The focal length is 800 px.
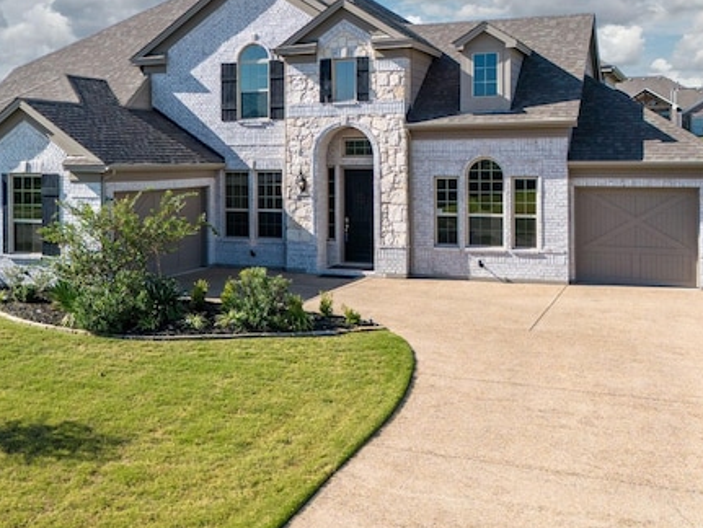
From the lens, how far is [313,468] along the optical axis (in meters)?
8.00

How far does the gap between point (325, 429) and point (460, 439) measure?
150cm

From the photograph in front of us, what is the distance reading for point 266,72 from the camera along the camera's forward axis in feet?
68.4

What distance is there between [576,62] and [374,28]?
17.4 ft

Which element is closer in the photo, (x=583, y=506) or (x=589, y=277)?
(x=583, y=506)

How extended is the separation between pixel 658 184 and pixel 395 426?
11.4 m

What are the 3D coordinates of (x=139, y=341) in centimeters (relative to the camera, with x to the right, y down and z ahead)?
(-341, 124, 1280)

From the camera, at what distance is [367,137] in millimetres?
19778

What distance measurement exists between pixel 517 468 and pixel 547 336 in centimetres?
551

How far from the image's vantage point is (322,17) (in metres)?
19.2

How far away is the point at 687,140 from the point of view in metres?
18.1

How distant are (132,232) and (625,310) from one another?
9.28 metres

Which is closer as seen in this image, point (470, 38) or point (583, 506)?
point (583, 506)

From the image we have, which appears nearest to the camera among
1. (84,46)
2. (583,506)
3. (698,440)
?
(583,506)

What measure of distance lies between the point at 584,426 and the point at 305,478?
3428 mm

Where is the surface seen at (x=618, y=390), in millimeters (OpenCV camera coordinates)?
(3426, 1615, 10532)

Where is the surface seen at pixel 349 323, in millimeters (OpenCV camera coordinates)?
(-33, 997, 13573)

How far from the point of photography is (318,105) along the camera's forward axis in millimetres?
19835

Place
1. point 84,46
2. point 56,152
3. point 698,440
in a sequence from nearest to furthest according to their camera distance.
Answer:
point 698,440
point 56,152
point 84,46

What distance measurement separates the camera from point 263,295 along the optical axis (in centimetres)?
1346

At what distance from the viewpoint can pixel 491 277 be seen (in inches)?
755

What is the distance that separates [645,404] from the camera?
32.7 ft
